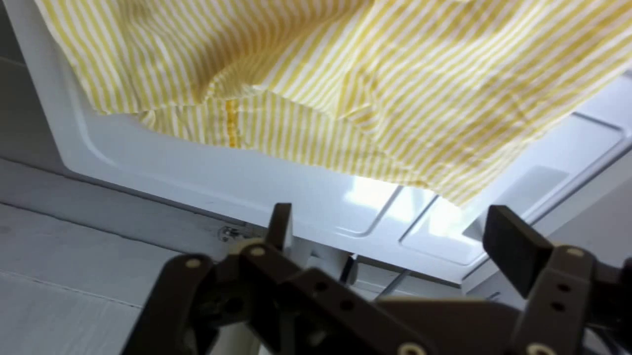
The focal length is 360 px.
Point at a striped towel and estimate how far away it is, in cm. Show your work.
Location: (400, 91)
Endpoints: (90, 102), (581, 102)
Size in the image = 581 - 90 = 491 px
Real size ≈ 38.5 cm
Depth = focal length · real size / size in the image = 360 · 38.5 / 491 = 28.2 cm
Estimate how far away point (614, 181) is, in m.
0.298
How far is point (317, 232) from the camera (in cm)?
43.9
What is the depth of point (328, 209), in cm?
40.2
